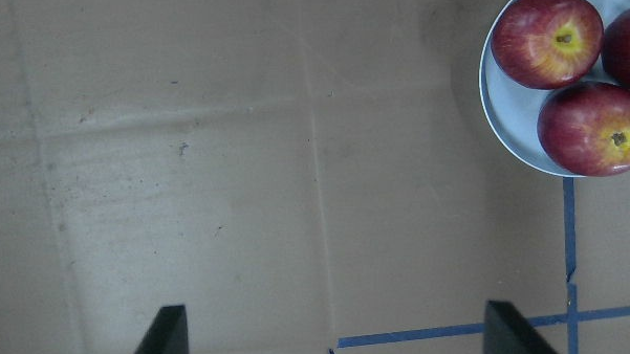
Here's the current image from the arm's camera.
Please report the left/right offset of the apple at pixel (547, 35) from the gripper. right 17.6 centimetres
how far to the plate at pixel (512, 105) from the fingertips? around 34.2 centimetres
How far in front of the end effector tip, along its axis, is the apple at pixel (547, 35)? around 21.6 centimetres
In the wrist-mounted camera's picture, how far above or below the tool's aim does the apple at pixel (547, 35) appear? up 11.8 centimetres
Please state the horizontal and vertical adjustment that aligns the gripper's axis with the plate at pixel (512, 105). right 18.1 centimetres, then up 6.3 centimetres
